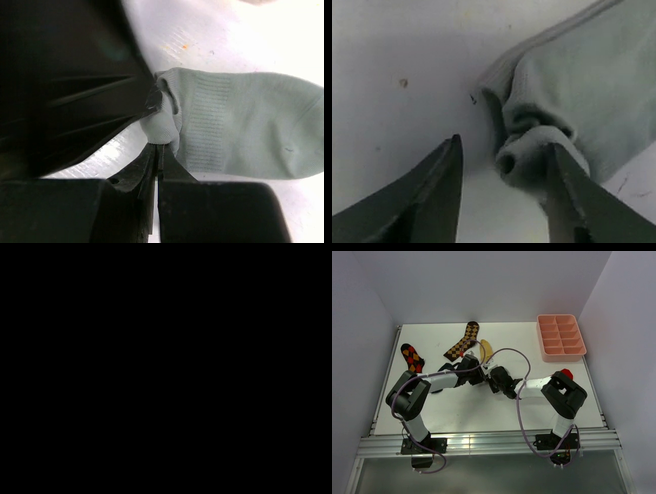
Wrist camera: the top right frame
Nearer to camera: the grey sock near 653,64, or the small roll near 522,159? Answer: small roll
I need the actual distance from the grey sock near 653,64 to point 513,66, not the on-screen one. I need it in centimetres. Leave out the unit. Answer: 6.2
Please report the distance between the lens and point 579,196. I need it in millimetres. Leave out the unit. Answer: 96
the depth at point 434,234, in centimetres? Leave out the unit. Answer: 11.0
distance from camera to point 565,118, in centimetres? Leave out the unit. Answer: 16.8
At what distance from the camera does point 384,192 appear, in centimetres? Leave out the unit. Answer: 10.0
